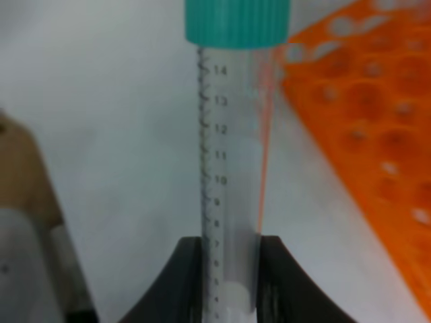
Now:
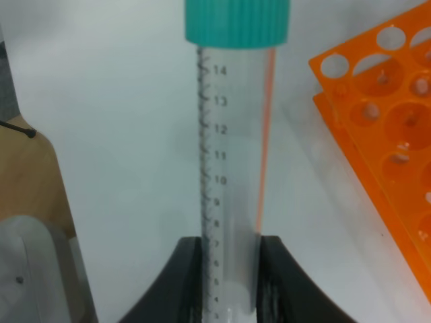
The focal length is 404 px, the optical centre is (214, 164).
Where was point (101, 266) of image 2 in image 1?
[89, 246]
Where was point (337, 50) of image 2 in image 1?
[299, 39]
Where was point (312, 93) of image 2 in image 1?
[278, 78]
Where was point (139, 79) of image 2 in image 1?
[117, 70]
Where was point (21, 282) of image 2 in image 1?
[5, 270]
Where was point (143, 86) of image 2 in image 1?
[120, 76]
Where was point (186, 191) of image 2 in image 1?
[167, 173]
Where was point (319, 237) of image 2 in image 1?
[289, 207]
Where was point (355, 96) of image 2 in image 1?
[315, 79]
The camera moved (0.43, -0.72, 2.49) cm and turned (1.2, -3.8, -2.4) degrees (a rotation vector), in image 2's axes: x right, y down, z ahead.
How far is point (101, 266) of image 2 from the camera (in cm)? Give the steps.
In image 1: (89, 246)
Lens distortion: small
Without the rotation = (89, 246) rotated by (-1.2, 3.8, 2.4) degrees = (114, 249)
Disparity in y = 249 - 266 = -17 px
Pixels from centre = 249 - 164 = 85 px
Depth = (focal length * move down - pixels from centre * move ahead) / disparity = (404 * (-0.72) - 85 * 2.49) / (-17) = (-290.88 - 211.65) / (-17) = -502.53 / (-17) = 29.6 cm
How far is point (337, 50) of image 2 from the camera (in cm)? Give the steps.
In image 1: (299, 39)
Lens distortion: small
Without the rotation = (299, 39) rotated by (-1.2, 3.8, 2.4) degrees = (332, 50)
Disparity in x = 332 - 337 = -5 px, too small to triangulate
Depth: about 23.2 cm
